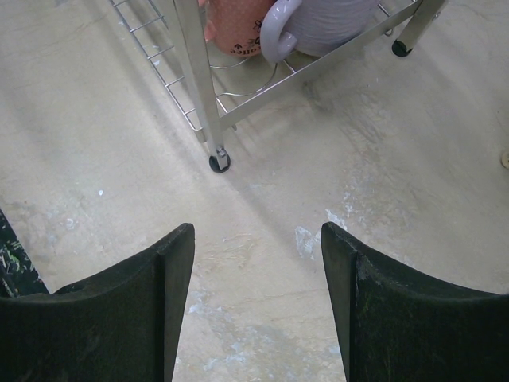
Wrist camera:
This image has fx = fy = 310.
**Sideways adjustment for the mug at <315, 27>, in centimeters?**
5.1 cm to the right

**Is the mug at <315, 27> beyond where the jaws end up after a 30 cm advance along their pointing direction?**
no

